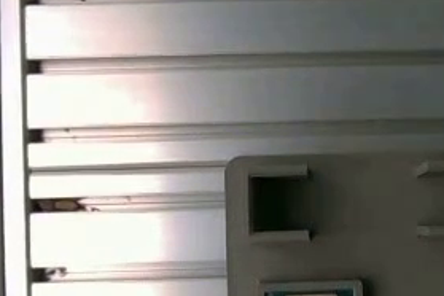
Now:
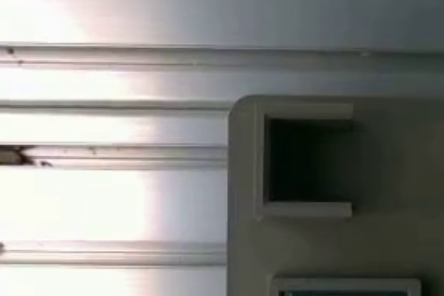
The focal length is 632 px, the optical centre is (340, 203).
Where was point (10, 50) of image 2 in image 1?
[67, 130]
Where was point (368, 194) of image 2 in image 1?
[322, 223]
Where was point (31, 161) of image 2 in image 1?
[84, 208]
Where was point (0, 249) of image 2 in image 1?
[64, 271]
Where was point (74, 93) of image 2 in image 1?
[114, 158]
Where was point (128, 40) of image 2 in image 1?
[150, 120]
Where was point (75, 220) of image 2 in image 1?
[118, 248]
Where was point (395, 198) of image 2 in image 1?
[343, 224]
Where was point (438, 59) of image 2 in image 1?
[371, 124]
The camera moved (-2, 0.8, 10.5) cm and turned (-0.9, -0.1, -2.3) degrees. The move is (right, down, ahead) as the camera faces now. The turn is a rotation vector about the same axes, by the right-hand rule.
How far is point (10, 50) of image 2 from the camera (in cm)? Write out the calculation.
In image 1: (67, 130)
Lens distortion: small
Corrected for the turn = (67, 130) rotated by (0.9, 0.1, 2.3) degrees = (71, 109)
Shift in x = 71 - 10 = 61 px
Pixels from centre = 71 - 340 = -269 px
Depth = (focal length · move right - pixels from centre · move ahead) / shift = (632 · (-2) - (-269) · 10.5) / 61 = (-1264 - (-2824.5)) / 61 = 1560.5 / 61 = 25.6 cm
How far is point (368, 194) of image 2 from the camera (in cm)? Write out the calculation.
In image 1: (322, 223)
Lens distortion: small
Corrected for the turn = (322, 223) rotated by (0.9, 0.1, 2.3) degrees = (323, 212)
Shift in x = 323 - 368 = -45 px
Pixels from centre = 323 - 340 = -17 px
Depth = (focal length · move right - pixels from centre · move ahead) / shift = (632 · (-2) - (-17) · 10.5) / (-45) = (-1264 - (-178.5)) / (-45) = -1085.5 / (-45) = 24.1 cm
